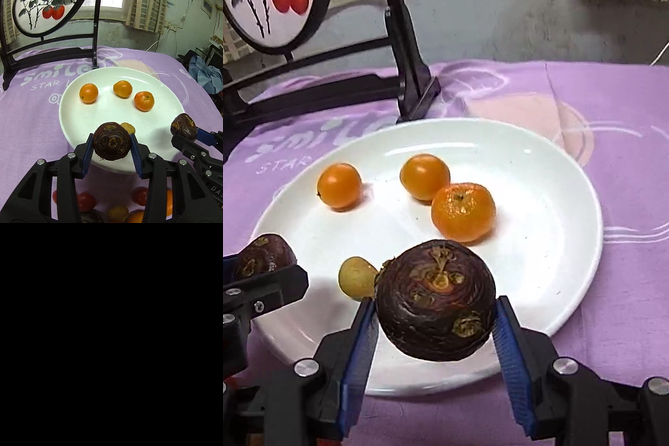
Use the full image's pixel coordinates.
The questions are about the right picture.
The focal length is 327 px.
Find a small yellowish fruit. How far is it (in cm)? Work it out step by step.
Position in the image: (357, 277)
Edge pixels: (353, 299), (361, 257)
Size in pixels = sqrt((361 - 353)**2 + (299 - 257)**2) = 43 px
Actual size ~ 2.6 cm
Depth = focal length * actual size / size in pixels = 327 * 2.6 / 43 = 19.8 cm
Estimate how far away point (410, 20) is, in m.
0.34
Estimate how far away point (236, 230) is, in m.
0.29
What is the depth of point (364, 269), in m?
0.19
